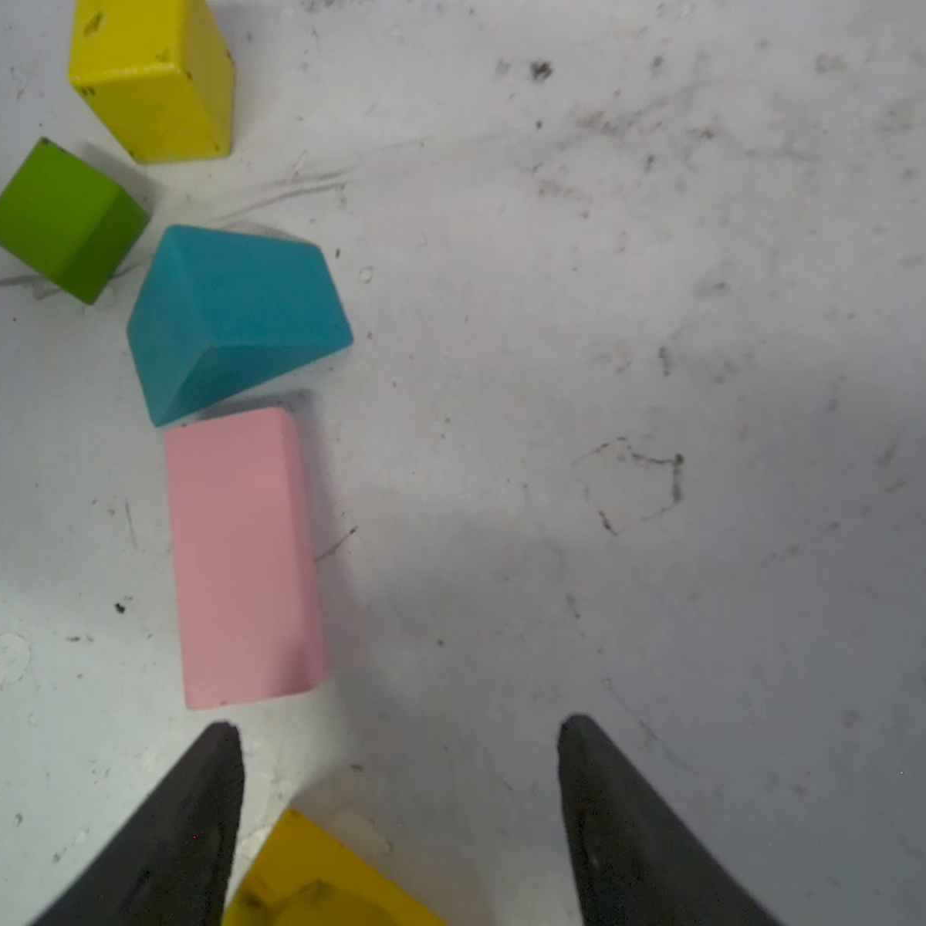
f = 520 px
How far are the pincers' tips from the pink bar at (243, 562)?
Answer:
48 mm.
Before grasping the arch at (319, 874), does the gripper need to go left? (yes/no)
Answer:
Yes.
